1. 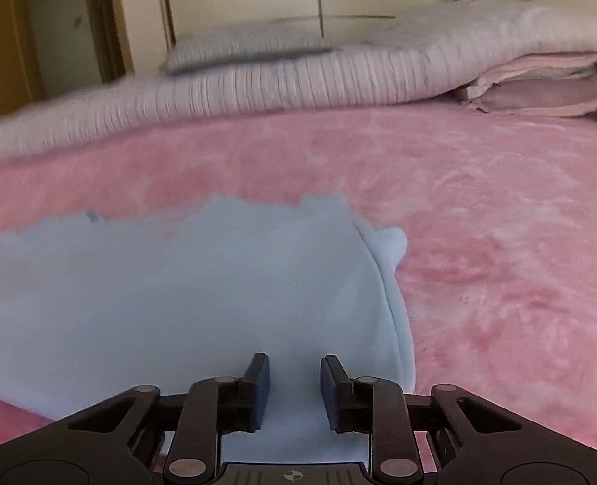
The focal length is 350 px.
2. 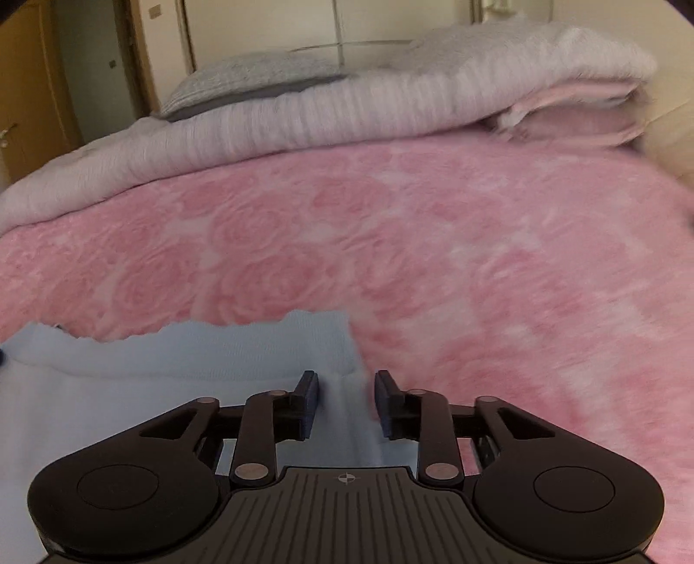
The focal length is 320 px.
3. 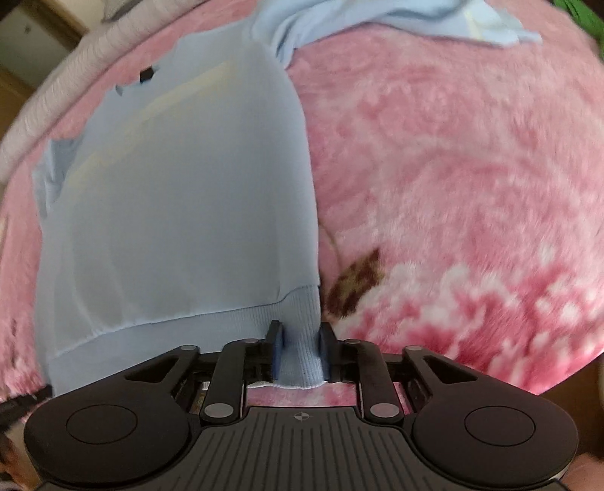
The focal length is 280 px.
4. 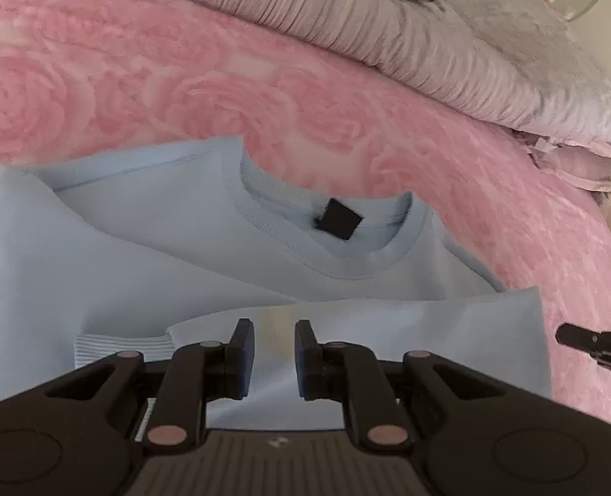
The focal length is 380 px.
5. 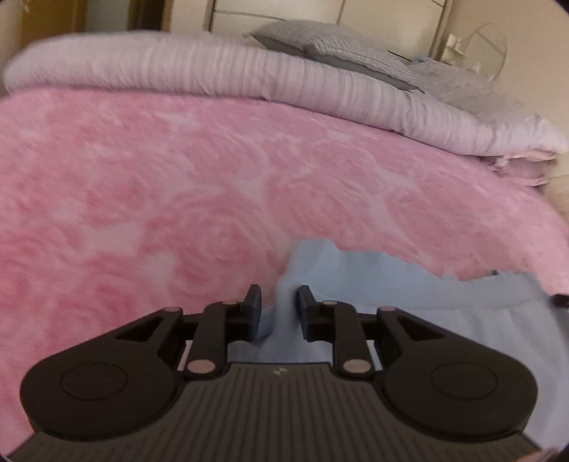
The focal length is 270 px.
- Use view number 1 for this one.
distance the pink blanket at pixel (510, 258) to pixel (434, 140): 13.5 inches
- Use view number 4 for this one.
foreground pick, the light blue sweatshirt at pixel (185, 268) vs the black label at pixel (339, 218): the light blue sweatshirt
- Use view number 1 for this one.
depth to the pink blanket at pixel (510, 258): 10.1 inches
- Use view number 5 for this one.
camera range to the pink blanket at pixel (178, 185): 10.0 inches
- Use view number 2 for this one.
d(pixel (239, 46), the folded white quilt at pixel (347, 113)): 70.6 inches
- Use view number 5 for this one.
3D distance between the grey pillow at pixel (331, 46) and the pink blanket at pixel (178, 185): 19.4 inches
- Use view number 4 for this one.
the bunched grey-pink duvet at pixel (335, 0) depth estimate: 15.9 inches
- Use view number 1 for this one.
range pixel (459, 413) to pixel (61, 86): 164.8 inches
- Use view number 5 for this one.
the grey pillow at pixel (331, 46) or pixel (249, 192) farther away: the grey pillow at pixel (331, 46)
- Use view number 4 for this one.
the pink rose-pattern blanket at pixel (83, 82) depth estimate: 9.4 inches
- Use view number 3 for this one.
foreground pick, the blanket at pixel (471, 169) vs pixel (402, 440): pixel (402, 440)
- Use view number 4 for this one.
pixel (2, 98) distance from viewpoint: 7.7 inches
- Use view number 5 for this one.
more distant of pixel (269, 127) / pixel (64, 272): pixel (269, 127)
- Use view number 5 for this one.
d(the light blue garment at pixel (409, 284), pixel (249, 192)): 6.9 inches
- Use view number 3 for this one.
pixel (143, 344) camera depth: 6.9 inches
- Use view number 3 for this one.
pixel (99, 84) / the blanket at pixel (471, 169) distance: 27.5 inches
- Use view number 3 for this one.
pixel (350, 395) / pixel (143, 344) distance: 5.6 inches
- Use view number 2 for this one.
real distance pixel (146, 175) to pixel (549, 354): 28.0 inches
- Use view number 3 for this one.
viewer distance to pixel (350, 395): 5.5 inches
